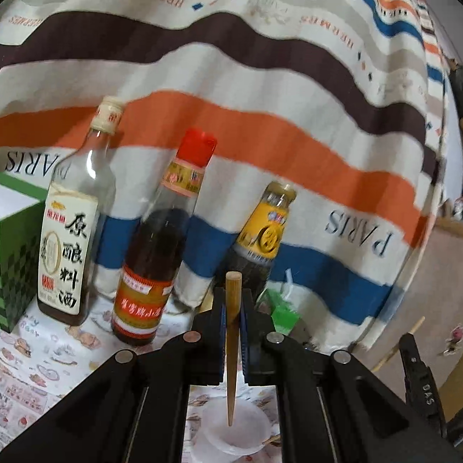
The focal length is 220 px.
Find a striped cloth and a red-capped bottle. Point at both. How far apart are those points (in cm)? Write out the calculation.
Striped cloth: at (322, 97), depth ≈ 21.0 cm
Red-capped bottle: at (154, 256), depth ≈ 21.4 cm
Gap across the image ≈ 26.9 cm
Depth gap = 21.4 - 21.0 = 0.4 cm
Distance = √(gap across the image² + depth gap²) = √(26.9² + 0.4²) = 26.9 cm
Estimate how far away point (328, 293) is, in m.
0.29
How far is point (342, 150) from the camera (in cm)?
26.5
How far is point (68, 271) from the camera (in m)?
0.18
